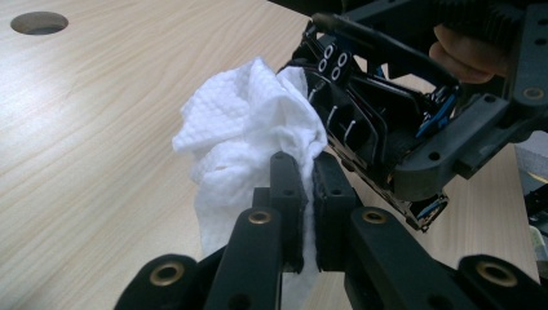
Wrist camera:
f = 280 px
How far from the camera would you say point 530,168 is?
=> 1398 mm.
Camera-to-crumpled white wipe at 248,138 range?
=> 109 mm.
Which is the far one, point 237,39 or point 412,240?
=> Point 237,39.
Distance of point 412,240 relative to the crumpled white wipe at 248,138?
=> 67 mm.
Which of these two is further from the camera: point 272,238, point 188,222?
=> Point 188,222.
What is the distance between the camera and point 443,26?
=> 159 mm.
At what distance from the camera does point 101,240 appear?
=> 173 mm.
